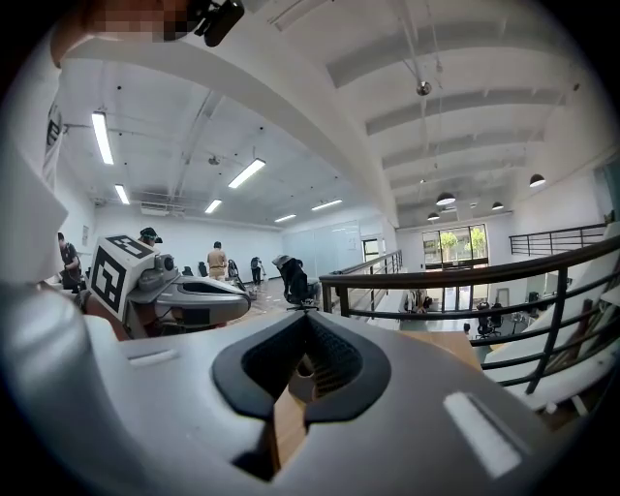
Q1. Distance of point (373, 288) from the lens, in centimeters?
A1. About 79.2 cm from the camera.

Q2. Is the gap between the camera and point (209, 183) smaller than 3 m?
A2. no

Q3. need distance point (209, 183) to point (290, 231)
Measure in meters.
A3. 3.305 m

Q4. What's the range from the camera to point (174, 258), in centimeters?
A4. 381.3 cm or so.

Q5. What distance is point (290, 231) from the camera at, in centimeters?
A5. I'd say 580.9 cm.

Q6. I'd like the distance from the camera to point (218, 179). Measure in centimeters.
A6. It's 358.1 cm away.

